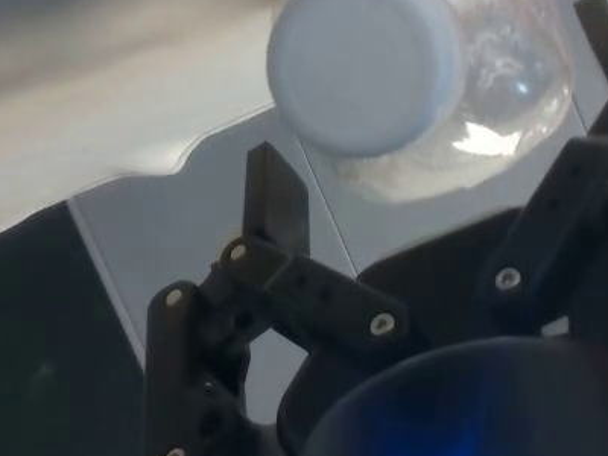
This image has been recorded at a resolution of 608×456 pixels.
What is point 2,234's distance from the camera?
1326 millimetres

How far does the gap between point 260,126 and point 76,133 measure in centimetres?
107.6

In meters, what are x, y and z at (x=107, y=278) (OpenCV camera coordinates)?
(-0.320, 0.083, 1.508)

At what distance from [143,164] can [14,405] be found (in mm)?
652

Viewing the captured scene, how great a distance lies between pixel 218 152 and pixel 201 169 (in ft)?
0.13

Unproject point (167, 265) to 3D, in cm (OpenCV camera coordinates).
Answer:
(-22.1, 6.0, 150.5)

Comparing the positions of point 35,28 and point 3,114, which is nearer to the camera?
point 35,28

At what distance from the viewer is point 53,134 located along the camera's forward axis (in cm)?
32.8

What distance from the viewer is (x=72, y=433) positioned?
4.376 ft

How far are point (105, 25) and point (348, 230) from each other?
1146 millimetres

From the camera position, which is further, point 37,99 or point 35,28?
point 37,99

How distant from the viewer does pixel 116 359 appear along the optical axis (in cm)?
146.7

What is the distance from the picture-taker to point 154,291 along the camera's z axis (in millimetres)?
1516

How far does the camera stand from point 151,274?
151.4 centimetres

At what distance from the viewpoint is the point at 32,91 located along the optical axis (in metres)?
0.22

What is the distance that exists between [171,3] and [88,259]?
4.388ft

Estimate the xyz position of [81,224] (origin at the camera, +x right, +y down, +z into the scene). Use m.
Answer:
(-0.357, -0.006, 1.492)

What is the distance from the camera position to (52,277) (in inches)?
54.77

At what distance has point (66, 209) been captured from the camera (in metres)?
1.47

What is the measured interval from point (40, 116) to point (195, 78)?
8.0 centimetres
